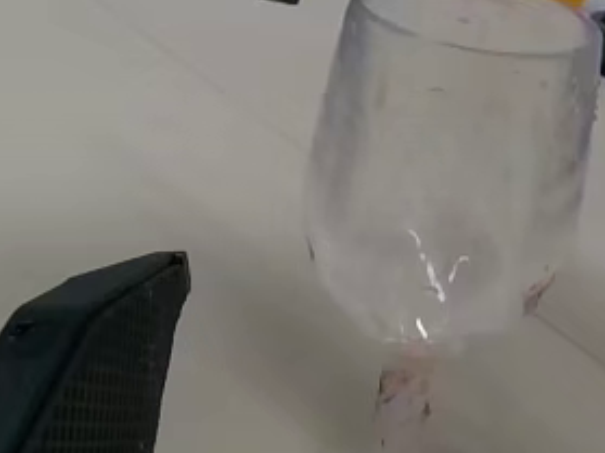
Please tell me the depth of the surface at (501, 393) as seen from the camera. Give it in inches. About 13 in.
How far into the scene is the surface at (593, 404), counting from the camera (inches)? About 13 in.
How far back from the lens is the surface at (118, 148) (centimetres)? About 49 cm.
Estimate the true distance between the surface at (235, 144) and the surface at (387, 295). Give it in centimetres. About 30 cm.
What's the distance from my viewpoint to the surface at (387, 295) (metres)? About 0.21 m.
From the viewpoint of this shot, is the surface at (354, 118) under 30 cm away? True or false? True.
